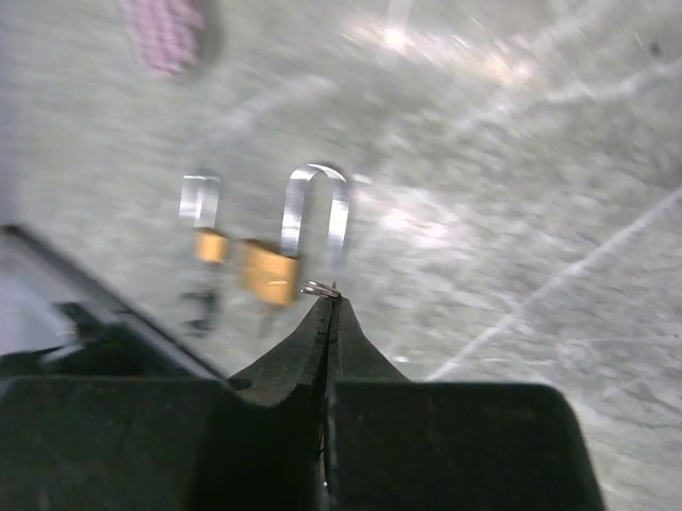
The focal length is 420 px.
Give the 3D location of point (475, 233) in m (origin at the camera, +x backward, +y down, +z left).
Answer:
(-0.275, -0.013, -0.083)

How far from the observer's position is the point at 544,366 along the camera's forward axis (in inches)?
10.84

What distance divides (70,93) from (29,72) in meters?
0.080

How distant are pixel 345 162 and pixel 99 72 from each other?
0.970 ft

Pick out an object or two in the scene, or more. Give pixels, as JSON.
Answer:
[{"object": "key", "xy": [320, 287]}]

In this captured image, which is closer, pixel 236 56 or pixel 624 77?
pixel 624 77

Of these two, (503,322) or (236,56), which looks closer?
(503,322)

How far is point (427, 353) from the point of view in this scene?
1.037 feet

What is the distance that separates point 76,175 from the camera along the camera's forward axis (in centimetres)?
48.6

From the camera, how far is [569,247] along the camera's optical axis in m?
0.249

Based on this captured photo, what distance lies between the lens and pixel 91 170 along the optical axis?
469mm

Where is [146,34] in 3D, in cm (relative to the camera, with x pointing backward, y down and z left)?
(-34.7, -18.3, 16.9)

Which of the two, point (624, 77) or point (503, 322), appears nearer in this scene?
point (624, 77)

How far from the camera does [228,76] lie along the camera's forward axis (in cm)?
34.0

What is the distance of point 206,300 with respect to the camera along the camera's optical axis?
41.5 centimetres

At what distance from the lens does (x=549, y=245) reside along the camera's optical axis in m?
0.254

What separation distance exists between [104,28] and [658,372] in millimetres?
527

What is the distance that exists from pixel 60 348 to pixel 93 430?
60.6 cm
